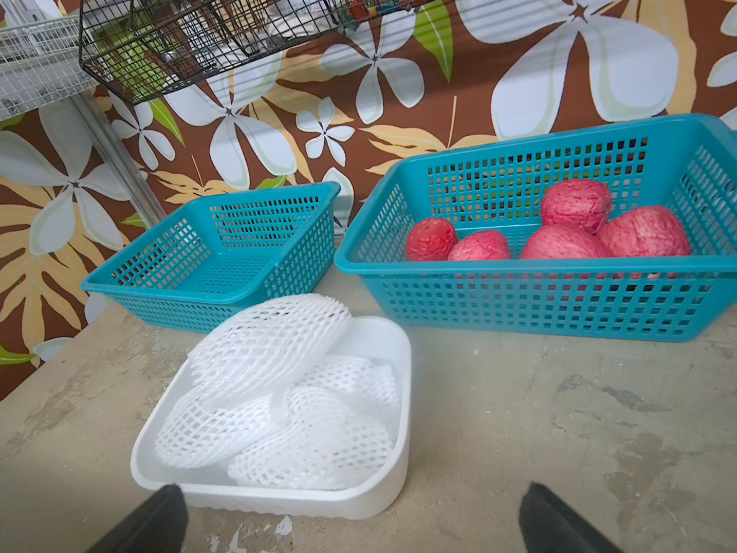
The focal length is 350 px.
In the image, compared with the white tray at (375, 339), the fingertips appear lower.
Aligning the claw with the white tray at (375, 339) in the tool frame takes 0.9 in to the right and 3.6 in down.
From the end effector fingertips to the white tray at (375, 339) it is 9.8 in.
